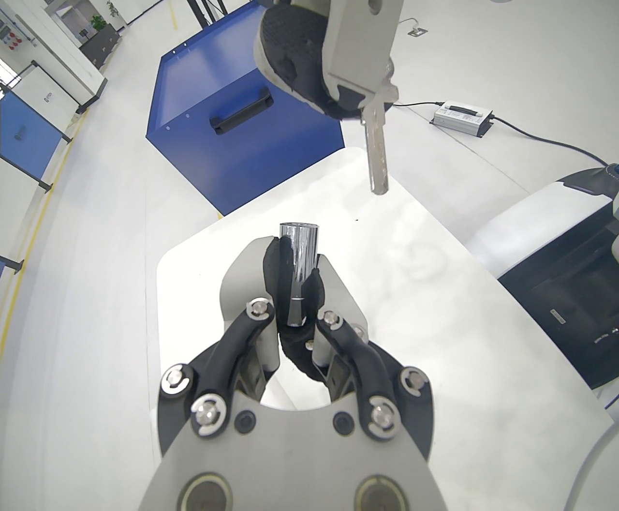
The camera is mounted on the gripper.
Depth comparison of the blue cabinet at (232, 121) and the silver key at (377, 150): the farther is the blue cabinet.
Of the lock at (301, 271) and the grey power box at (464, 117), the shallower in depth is the lock.
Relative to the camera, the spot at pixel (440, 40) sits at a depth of 1624 mm.
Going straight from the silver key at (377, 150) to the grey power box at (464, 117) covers 1529 mm.
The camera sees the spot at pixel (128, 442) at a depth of 1026 mm.
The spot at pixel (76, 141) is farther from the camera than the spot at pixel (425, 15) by 1838 mm.
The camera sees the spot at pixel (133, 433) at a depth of 1038 mm.
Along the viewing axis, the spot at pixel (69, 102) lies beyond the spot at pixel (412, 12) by 2151 mm.
